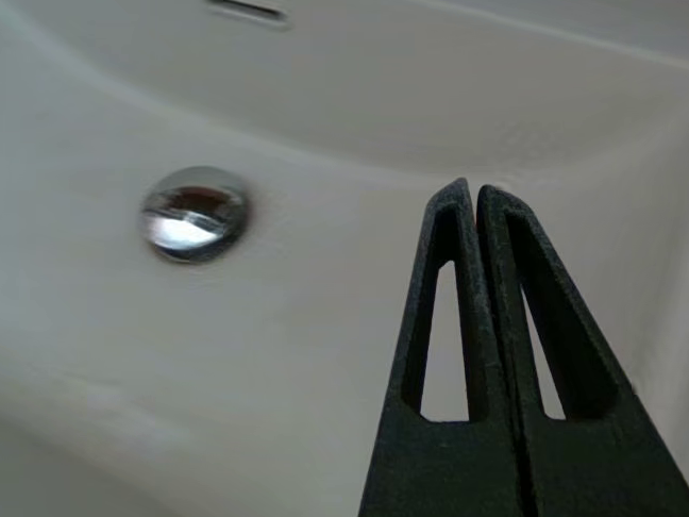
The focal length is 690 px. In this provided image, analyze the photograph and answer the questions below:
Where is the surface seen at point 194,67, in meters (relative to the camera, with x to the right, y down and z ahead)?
(-0.102, -0.131, 0.482)

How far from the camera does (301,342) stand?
392mm

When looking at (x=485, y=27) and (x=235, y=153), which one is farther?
(x=235, y=153)

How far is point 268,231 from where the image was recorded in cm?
44.3

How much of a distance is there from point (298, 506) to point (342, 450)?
0.033 metres

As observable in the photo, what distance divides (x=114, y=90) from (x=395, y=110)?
24.0 centimetres

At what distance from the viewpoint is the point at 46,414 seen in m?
0.392

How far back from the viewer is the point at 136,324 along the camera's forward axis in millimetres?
425

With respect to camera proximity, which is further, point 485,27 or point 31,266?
point 31,266

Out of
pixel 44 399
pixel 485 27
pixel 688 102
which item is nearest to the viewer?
pixel 688 102

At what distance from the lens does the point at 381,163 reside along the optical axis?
437 mm

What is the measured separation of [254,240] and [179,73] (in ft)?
0.465

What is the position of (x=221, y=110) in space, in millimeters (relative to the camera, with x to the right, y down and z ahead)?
(-84, -103, 488)

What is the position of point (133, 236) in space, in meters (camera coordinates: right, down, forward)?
(-0.134, -0.014, 0.463)

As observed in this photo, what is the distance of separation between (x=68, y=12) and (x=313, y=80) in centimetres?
21.6

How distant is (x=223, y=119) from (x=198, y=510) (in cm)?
26.5

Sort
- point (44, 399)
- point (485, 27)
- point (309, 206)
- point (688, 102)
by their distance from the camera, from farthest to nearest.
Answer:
1. point (309, 206)
2. point (44, 399)
3. point (485, 27)
4. point (688, 102)

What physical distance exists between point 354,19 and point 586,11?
131 mm

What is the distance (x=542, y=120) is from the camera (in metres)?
0.363

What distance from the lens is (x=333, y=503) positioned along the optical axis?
0.325 metres

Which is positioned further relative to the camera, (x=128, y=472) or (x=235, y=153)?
(x=235, y=153)

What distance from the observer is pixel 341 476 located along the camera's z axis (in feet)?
1.097

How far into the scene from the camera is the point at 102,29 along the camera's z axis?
0.515 metres
